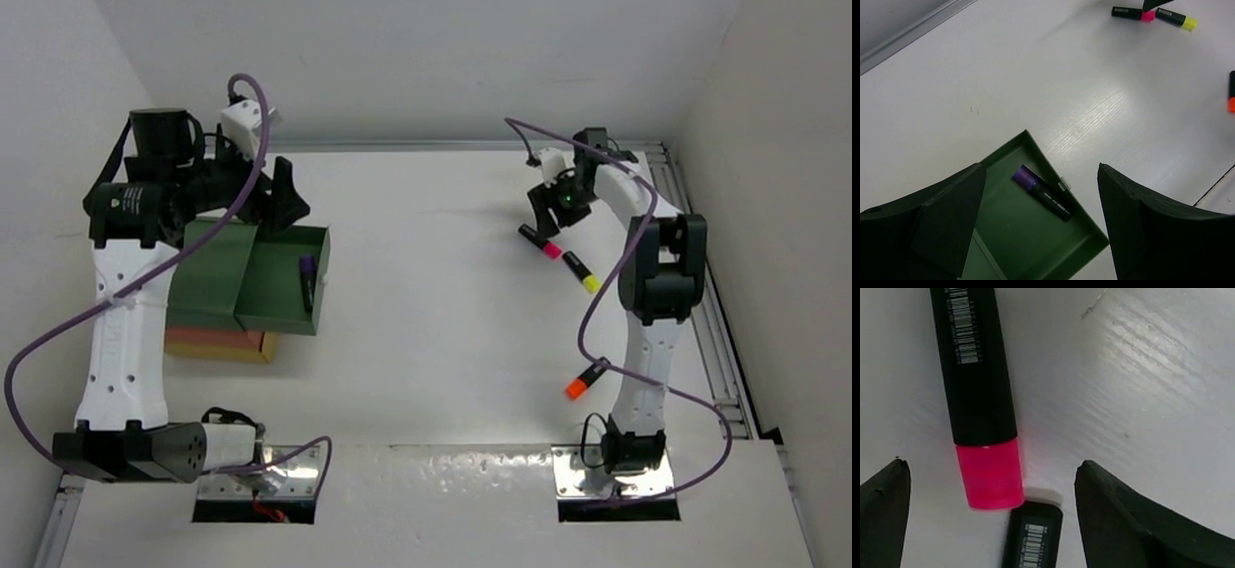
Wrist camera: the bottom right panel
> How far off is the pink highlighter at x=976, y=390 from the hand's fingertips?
38 millimeters
